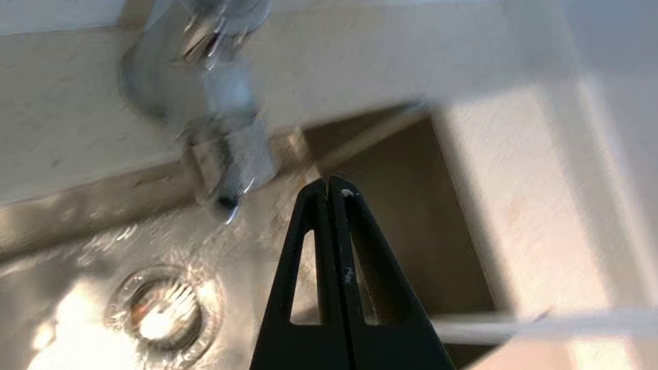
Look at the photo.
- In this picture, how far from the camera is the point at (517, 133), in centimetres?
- About 50.0 cm.
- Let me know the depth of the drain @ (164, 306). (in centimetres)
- About 47.3 cm.
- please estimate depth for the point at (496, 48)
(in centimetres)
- About 50.2 cm.
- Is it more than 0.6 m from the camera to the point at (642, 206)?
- No.
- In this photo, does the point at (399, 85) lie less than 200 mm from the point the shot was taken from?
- No.
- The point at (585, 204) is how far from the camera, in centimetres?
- About 48.1 cm.
